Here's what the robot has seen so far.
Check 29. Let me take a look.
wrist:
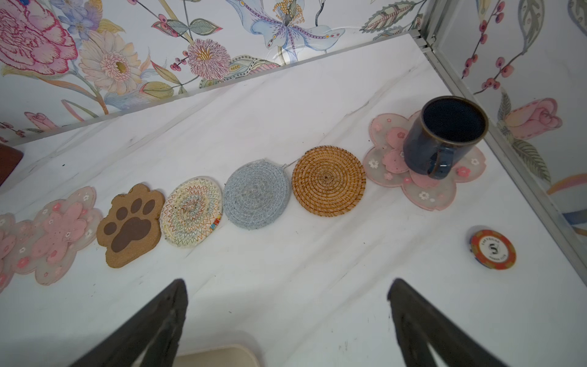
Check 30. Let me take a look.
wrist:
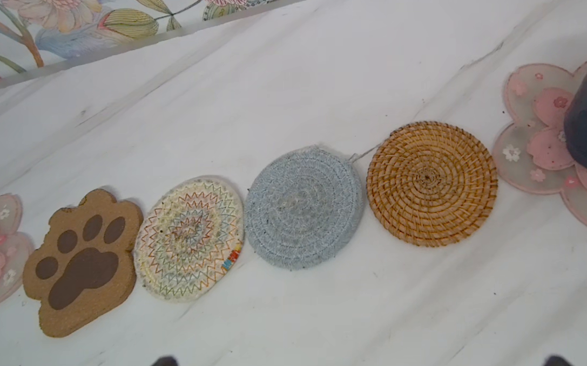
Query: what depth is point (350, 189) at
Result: 30.8 cm
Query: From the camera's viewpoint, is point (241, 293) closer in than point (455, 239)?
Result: no
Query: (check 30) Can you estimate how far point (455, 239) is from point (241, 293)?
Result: 17.8 cm
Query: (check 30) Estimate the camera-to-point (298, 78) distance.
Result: 38.8 cm
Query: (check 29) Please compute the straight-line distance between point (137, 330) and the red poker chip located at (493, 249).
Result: 32.3 cm
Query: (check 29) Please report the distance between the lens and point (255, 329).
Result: 24.6 cm
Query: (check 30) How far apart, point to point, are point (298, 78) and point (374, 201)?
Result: 16.1 cm
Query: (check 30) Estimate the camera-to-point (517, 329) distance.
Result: 23.0 cm
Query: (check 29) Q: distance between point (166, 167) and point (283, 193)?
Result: 23.1 cm
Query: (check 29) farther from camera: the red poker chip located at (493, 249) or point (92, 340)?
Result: point (92, 340)
